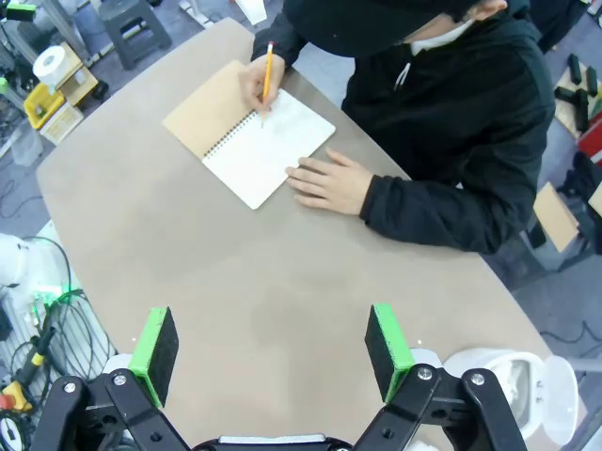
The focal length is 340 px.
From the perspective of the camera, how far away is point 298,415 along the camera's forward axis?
486 millimetres

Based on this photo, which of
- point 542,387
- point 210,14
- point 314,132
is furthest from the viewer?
point 210,14

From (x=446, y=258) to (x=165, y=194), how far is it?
50.6cm

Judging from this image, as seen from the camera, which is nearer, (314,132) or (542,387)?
(542,387)

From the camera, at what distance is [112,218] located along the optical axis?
583 millimetres

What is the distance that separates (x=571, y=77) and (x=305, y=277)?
7.803 feet

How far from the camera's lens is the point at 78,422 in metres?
0.073

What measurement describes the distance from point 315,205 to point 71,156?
1.804 feet

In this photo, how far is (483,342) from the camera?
497 millimetres

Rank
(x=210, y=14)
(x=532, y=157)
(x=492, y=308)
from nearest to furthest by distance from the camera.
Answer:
(x=532, y=157) < (x=492, y=308) < (x=210, y=14)

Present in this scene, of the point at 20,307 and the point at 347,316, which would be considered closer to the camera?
the point at 347,316

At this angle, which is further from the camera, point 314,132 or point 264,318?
point 314,132

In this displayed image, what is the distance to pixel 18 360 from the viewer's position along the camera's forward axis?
2.080ft

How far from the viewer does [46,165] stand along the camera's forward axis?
2.044ft

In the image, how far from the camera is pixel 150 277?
0.552 metres

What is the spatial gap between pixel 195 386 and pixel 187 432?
87mm

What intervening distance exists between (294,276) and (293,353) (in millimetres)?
123

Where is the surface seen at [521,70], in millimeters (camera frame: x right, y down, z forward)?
(295, -218, 355)

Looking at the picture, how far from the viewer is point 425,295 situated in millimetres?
522

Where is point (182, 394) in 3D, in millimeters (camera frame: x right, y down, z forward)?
(-199, 268, 502)

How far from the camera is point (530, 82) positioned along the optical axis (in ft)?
1.165

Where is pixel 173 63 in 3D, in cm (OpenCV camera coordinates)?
(-28.8, -38.2, 66.7)

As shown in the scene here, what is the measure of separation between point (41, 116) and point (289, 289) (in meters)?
2.003
